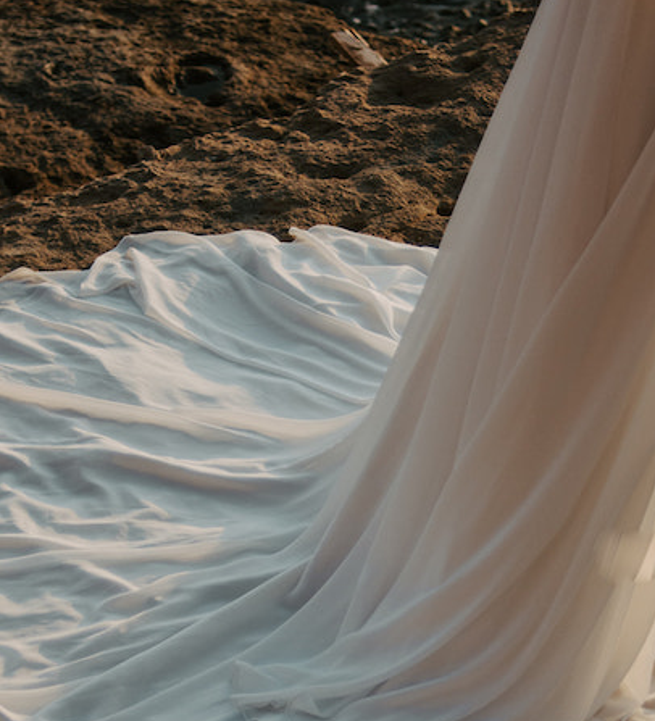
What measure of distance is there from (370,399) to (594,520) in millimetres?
1280

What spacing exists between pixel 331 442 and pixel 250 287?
96 centimetres

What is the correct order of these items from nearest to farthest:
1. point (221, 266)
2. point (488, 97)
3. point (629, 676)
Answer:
1. point (629, 676)
2. point (221, 266)
3. point (488, 97)

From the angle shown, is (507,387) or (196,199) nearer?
(507,387)

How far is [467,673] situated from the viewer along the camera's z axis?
8.69 ft

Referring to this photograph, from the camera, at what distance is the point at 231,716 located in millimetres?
2727

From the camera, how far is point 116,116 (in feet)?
17.8

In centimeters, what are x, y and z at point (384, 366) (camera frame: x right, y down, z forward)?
(16, 2, 388)

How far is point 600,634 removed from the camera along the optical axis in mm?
2597

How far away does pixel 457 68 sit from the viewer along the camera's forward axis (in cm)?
545

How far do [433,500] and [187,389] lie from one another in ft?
4.11

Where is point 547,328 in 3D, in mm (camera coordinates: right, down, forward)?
(388, -57, 2440)

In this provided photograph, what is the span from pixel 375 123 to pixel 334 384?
1.55m

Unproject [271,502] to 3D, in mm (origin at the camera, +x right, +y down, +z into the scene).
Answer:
(-135, 344, 3344)

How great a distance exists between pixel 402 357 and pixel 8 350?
155 cm

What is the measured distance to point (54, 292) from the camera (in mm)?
4192

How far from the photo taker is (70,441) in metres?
3.65

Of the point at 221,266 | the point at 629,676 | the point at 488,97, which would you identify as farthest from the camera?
the point at 488,97

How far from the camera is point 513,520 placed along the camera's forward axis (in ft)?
8.44

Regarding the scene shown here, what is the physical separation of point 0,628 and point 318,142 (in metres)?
2.48

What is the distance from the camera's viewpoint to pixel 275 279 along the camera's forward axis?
4231mm

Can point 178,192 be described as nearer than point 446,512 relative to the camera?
No

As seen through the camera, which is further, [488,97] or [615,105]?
[488,97]
